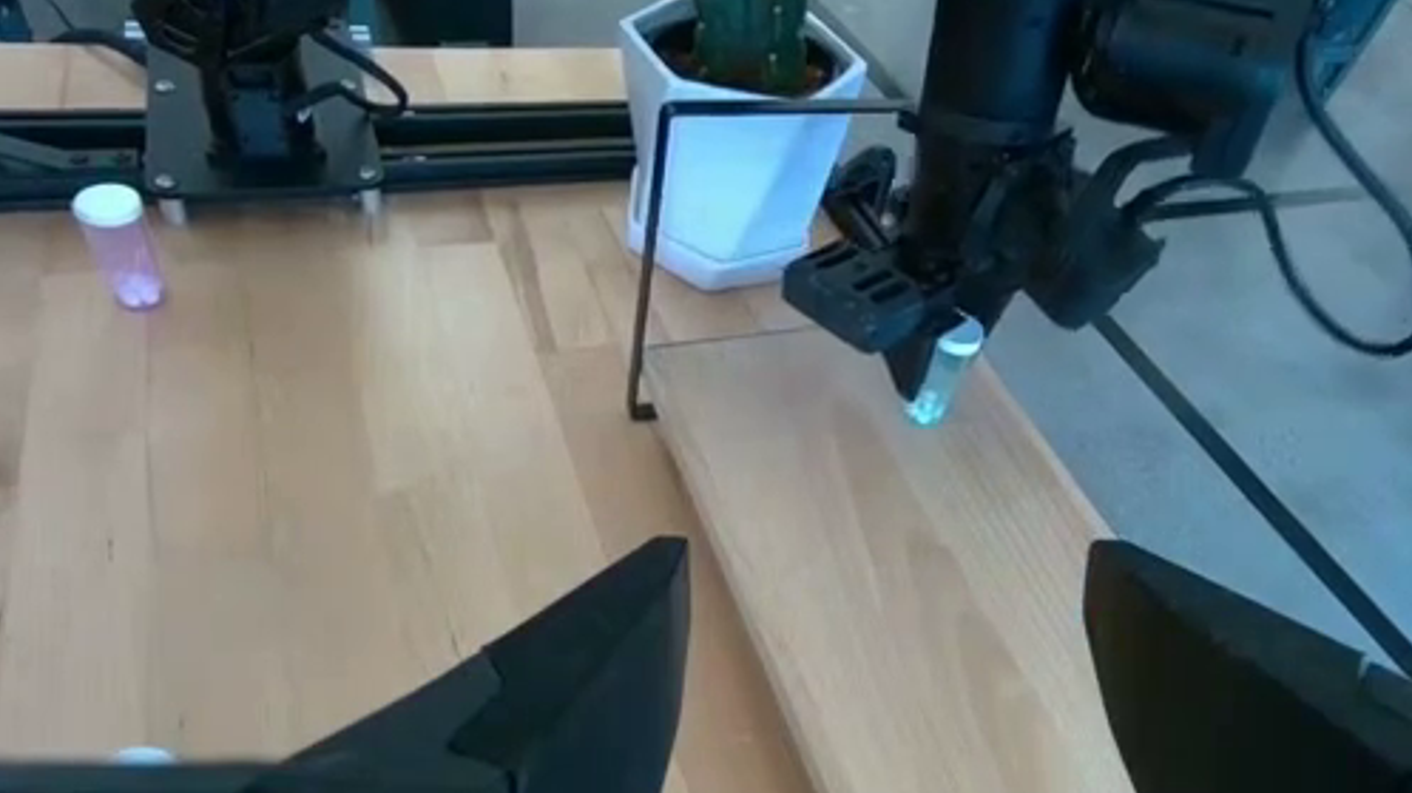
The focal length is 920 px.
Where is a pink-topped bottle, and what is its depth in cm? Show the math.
Position in the image: (109, 208)
Opposite edges: (100, 186), (140, 307)
Apparent span = √((140 - 100)² + (307 - 186)²) = 127 px
Actual span ≈ 6.3 cm
Distance = focal length × actual span / apparent span = 920 × 6.3 / 127 = 45.6 cm
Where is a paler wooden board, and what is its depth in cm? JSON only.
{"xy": [899, 530], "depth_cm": 43.6}
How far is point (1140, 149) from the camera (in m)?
0.36
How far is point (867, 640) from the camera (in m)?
0.39
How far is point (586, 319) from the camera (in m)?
0.56
